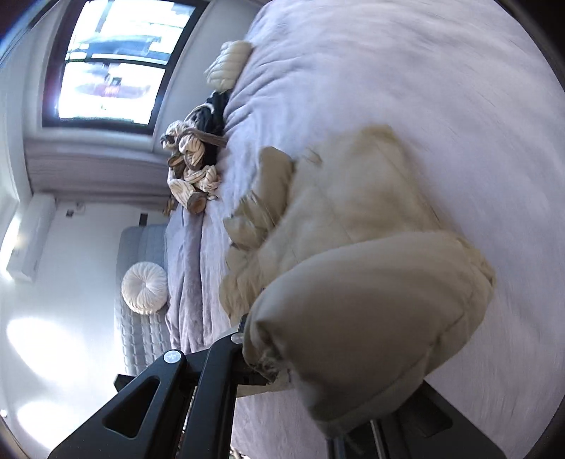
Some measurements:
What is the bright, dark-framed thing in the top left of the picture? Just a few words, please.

A window

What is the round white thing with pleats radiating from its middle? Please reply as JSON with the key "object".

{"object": "cushion"}

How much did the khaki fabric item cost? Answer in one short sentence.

I can't tell from the photo what the khaki fabric item cost.

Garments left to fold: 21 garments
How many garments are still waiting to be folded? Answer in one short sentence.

There are 21 garments left to fold.

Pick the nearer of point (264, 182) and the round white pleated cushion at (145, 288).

point (264, 182)

